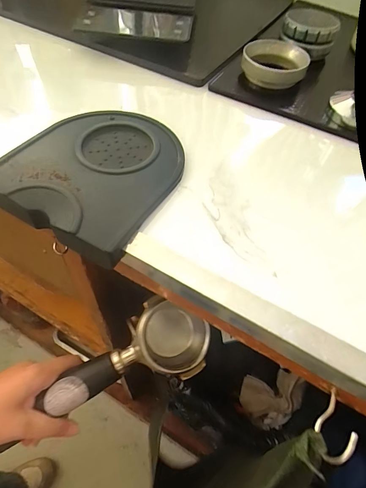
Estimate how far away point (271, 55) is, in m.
0.32
